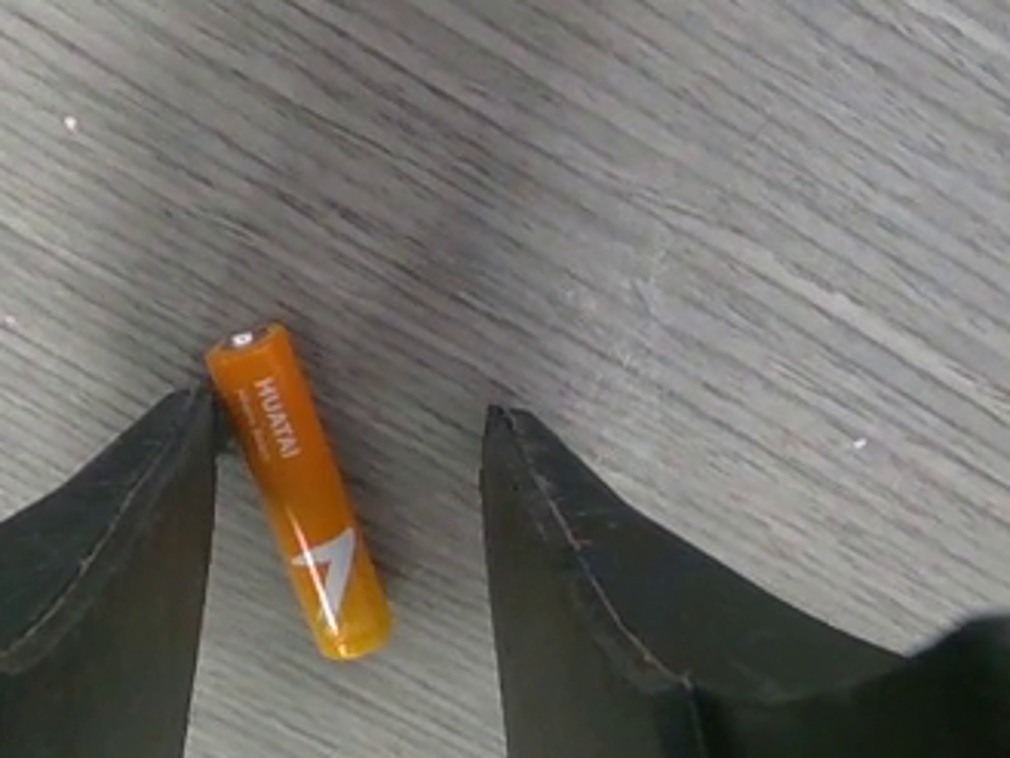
Measure longest side of the orange battery. Use centimetres.
4.3 centimeters
Camera distance of the orange battery (centimetres)?
14.3 centimeters
